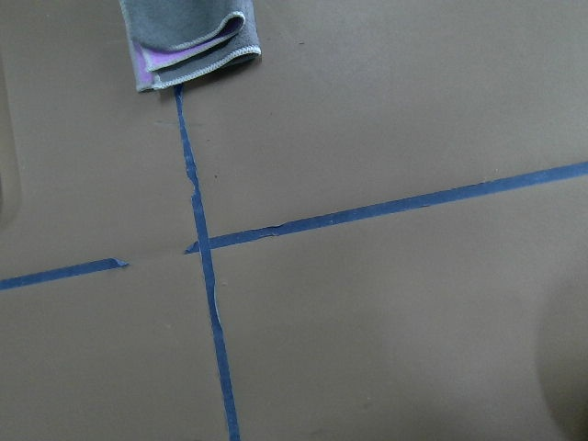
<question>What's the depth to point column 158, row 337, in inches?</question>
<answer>Somewhere near 14.9in.</answer>
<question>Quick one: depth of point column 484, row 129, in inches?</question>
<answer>13.5in or so.</answer>
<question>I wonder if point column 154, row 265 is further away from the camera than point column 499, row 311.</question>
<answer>Yes</answer>
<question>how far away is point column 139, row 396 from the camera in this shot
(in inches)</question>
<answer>14.9in from the camera.</answer>
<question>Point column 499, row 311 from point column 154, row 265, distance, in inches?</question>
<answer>About 11.5in apart.</answer>
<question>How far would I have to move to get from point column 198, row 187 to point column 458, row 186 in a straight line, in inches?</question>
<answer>About 8.7in apart.</answer>
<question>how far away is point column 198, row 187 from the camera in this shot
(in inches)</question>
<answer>15.0in or so.</answer>
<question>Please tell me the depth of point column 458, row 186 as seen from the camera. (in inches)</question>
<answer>Maybe 13.5in.</answer>
